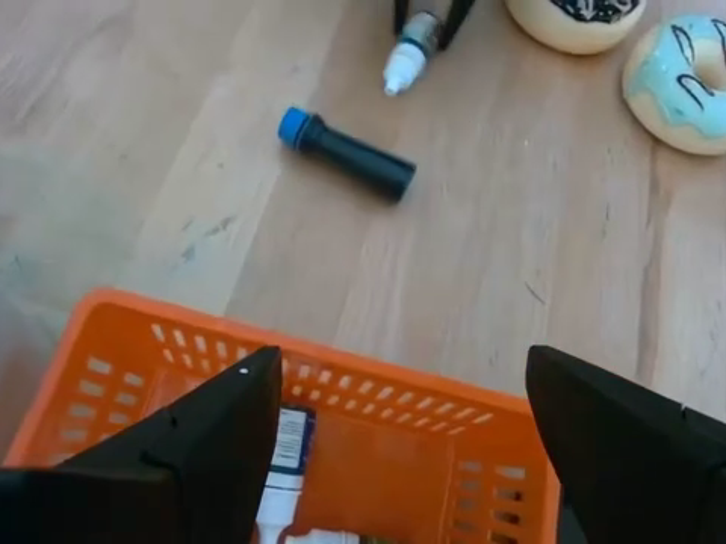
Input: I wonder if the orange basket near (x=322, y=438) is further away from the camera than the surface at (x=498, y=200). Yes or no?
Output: no
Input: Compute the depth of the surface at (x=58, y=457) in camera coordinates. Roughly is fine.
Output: about 6 in
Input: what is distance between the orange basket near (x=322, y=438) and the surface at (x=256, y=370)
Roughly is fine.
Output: about 5 in
